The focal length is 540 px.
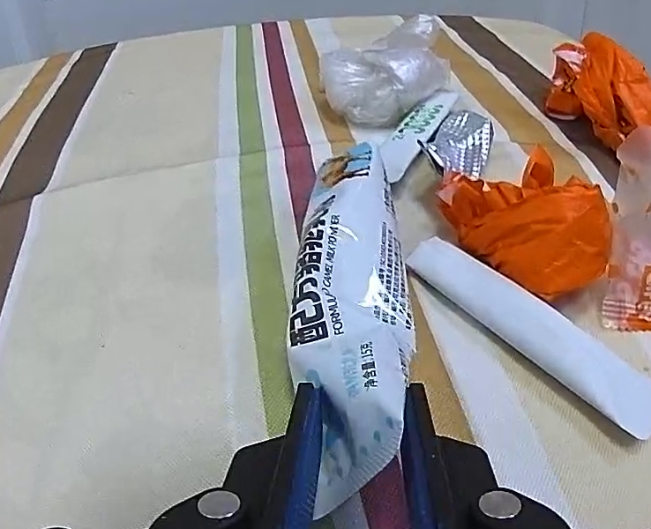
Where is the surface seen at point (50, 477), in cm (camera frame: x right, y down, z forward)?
(-7.8, 5.9, 13.1)

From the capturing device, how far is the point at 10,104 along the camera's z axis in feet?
1.050

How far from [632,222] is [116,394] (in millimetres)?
172

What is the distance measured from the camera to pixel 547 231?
0.504ft

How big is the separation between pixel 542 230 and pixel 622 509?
3.34 inches

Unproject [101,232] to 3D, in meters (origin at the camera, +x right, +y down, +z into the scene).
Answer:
(-0.092, -0.013, 0.208)

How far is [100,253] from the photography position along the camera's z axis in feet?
0.653

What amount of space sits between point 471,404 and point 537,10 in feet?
2.535

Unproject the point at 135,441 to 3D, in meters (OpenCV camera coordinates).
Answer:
(-0.054, 0.049, 0.141)

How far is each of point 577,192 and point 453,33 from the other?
0.270 metres

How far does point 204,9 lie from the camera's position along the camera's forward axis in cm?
59.3

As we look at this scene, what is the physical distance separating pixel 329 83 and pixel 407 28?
0.050 meters

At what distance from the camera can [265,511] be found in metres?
0.079

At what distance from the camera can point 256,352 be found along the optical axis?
16.3 centimetres

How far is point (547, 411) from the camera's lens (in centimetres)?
14.2

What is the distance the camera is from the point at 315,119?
0.890 feet

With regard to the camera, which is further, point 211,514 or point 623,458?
point 623,458

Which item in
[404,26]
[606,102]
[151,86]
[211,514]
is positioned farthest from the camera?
[151,86]

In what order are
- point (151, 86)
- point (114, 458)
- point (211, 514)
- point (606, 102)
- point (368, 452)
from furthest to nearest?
1. point (151, 86)
2. point (606, 102)
3. point (114, 458)
4. point (368, 452)
5. point (211, 514)

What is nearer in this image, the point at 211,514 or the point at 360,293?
the point at 211,514

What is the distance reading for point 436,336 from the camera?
16.4cm

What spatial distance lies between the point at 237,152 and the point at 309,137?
0.115ft

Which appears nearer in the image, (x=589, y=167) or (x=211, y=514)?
(x=211, y=514)
